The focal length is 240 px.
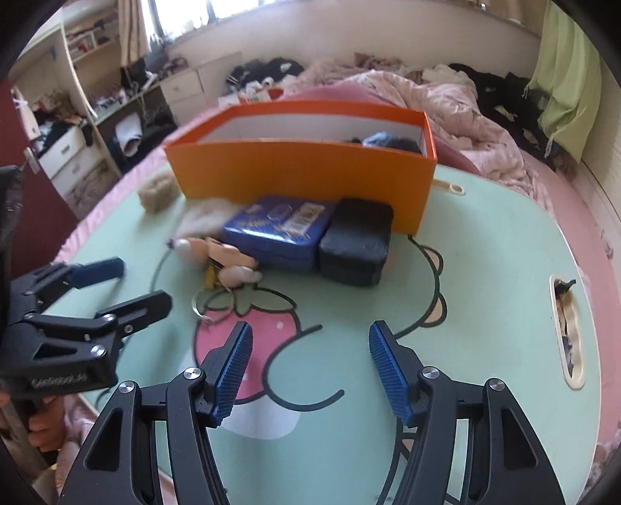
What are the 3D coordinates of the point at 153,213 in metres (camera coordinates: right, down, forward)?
(-0.181, -0.058, 0.227)

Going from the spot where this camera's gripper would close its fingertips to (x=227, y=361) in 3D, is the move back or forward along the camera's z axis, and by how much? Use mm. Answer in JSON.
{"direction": "back", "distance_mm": 46}

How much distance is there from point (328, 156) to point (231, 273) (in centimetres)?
10.0

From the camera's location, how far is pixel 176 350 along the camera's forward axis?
0.417ft

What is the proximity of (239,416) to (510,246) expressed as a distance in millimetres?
242

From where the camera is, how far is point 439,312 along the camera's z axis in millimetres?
131

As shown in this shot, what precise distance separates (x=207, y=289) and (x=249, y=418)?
0.092 m

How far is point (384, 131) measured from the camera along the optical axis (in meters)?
0.228

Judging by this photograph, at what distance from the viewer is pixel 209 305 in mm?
147

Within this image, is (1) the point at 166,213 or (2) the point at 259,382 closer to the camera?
(2) the point at 259,382

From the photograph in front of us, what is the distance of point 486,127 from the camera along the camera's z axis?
0.492 meters

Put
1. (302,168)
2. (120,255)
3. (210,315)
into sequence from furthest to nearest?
(120,255), (302,168), (210,315)

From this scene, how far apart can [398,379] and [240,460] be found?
0.291 ft

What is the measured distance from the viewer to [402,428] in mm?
92

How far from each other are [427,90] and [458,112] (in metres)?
0.117

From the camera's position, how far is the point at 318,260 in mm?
142

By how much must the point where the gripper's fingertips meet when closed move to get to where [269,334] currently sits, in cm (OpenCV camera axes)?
(-2.5, 0.4, 0.3)

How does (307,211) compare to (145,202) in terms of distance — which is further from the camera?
(145,202)

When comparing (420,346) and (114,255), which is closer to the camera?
(420,346)

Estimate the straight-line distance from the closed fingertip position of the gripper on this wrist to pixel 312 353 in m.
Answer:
0.014

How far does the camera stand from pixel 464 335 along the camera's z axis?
0.119 metres

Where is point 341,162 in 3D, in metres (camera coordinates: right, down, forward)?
(0.021, -0.069, 0.152)

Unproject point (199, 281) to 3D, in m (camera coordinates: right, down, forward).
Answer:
(-0.081, 0.013, 0.161)

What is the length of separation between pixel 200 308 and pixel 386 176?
0.153m

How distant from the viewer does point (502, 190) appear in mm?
214

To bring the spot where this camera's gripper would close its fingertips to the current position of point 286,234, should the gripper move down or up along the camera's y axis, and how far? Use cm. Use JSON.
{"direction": "up", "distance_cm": 5.3}

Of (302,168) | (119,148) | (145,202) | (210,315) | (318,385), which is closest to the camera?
(318,385)
